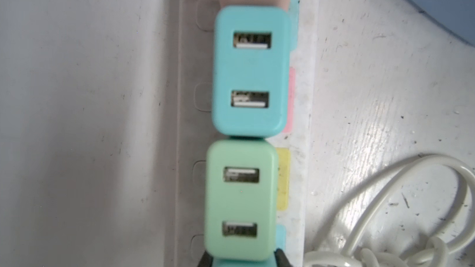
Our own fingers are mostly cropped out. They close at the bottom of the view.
The forward offset of the blue socket block seen at [253, 30] from the gripper's fingertips along the gripper's pointing direction is 12 mm.
To land the fingertips on the plug seen at [241, 163], translate the gripper 0 mm right, 52 mm up and 3 mm back.
Lining up the fingers on the blue socket block seen at [253, 30] means moving them 4 mm right and 90 mm up.
